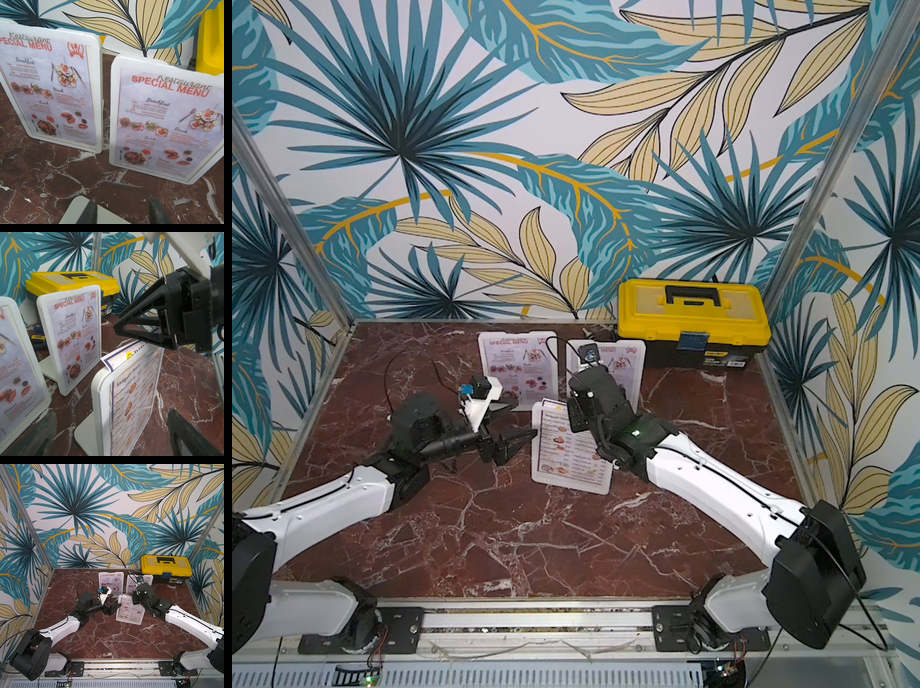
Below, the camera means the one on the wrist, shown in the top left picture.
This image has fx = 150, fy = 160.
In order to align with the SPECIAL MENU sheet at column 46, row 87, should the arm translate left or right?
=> Left
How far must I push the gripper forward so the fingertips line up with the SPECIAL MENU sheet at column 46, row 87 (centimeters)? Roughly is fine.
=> 17 centimeters
